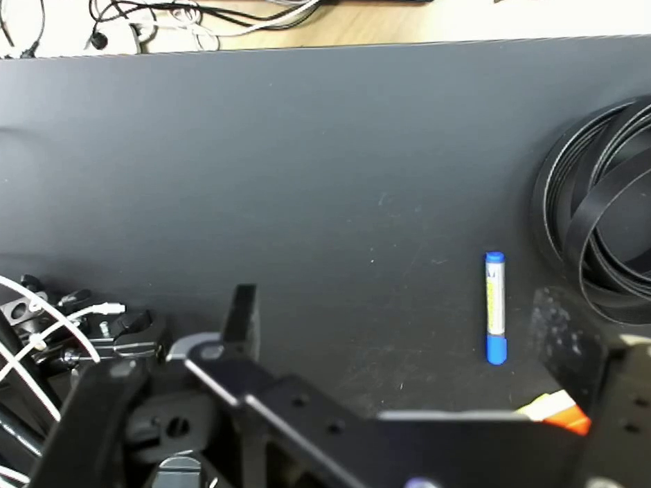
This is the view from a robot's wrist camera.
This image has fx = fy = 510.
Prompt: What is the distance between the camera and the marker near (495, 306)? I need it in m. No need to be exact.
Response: About 0.55 meters from the camera.

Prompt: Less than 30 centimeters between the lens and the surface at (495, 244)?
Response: nope

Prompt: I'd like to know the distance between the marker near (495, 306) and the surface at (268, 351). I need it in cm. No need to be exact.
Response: Around 25 centimeters.

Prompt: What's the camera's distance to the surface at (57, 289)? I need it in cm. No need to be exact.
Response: It's roughly 53 centimeters from the lens.

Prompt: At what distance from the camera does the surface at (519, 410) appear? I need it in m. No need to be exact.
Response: Its depth is about 0.61 meters.

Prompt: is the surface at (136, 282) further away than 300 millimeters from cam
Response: yep

